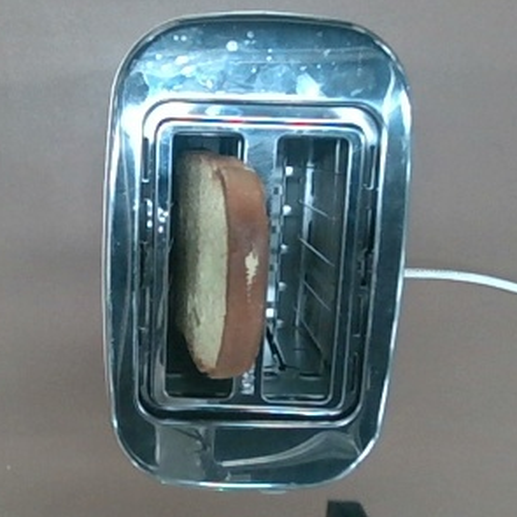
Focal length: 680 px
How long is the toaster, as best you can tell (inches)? 9.8 in
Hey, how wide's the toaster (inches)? 6.0 in
